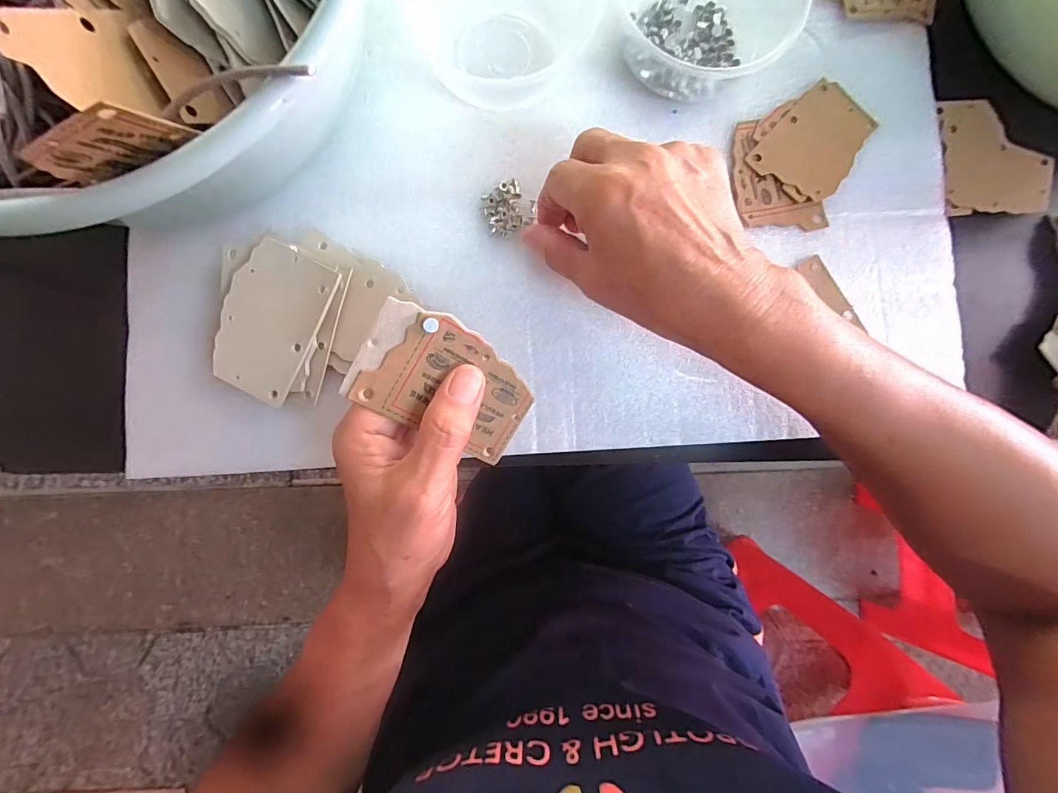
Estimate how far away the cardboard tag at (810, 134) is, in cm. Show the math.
Endpoints: (842, 88), (756, 175)
True size: about 7.8 cm
Size in the image = sqrt((842 - 756)^2 + (175 - 88)^2) = 122 px
Focal length: about 450 px
Distance = focal length * true size / size in the image = 450 * 7.8 / 122 = 28.8 cm
